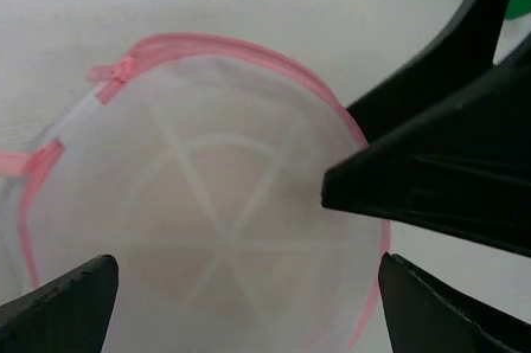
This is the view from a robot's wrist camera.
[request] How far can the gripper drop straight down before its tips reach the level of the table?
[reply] 16.3 cm
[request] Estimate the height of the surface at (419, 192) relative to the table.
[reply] 18.3 cm
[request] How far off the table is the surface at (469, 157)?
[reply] 19.8 cm
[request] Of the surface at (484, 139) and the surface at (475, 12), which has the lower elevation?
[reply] the surface at (475, 12)
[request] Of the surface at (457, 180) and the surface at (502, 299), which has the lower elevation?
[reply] the surface at (502, 299)
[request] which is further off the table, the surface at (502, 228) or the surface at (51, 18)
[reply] the surface at (502, 228)
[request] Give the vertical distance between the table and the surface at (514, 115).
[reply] 21.2 cm
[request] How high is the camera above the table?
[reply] 29.5 cm
